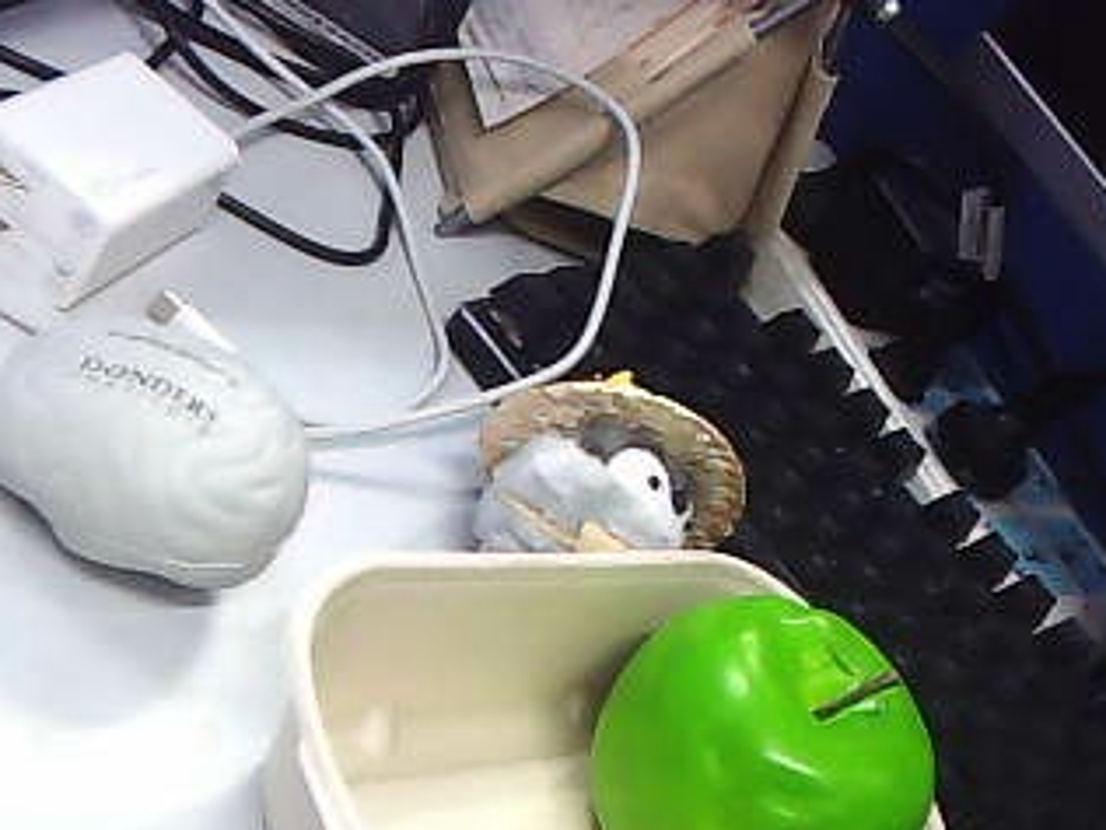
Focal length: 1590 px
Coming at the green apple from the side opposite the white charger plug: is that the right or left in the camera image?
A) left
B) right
B

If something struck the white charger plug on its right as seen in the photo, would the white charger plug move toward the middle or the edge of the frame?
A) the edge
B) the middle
A

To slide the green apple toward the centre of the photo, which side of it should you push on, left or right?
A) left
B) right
B

